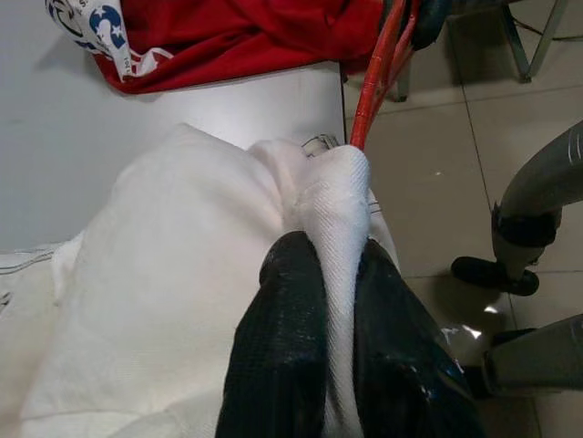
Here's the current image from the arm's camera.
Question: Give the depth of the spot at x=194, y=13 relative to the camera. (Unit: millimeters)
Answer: Maybe 435 millimeters.

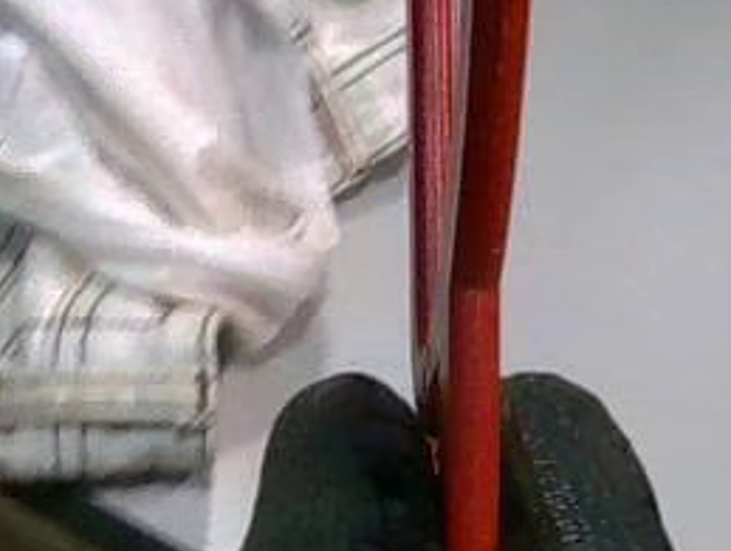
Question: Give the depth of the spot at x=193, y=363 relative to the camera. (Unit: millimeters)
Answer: Maybe 258 millimeters.

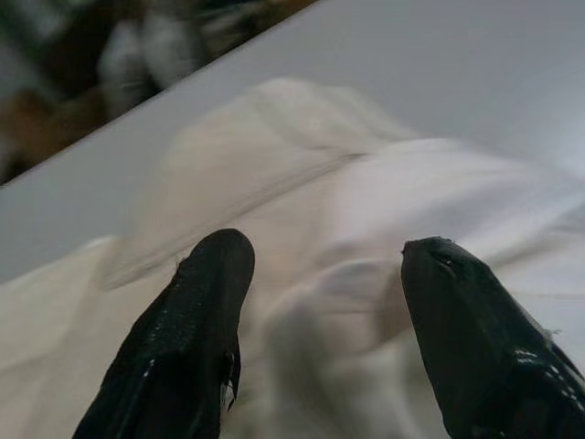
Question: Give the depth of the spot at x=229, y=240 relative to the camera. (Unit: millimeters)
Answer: Maybe 93 millimeters.

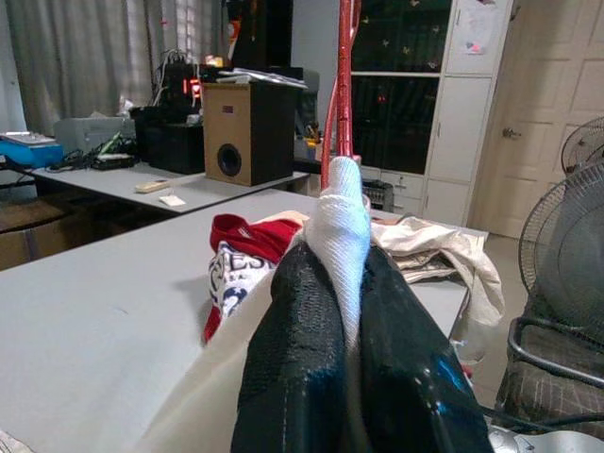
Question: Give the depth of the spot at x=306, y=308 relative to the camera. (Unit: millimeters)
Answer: Maybe 63 millimeters.

